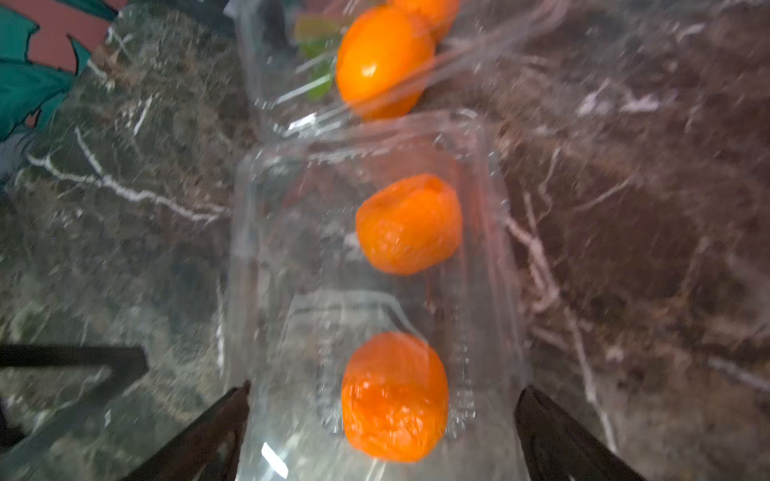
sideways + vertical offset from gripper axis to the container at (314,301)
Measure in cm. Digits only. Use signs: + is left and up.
4.9, -3.0

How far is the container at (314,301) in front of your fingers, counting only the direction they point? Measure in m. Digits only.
0.093

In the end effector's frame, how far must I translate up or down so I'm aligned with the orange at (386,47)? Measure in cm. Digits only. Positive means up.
11.2

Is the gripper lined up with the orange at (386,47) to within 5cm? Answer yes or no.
No

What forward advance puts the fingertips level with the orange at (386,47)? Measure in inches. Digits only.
4.3

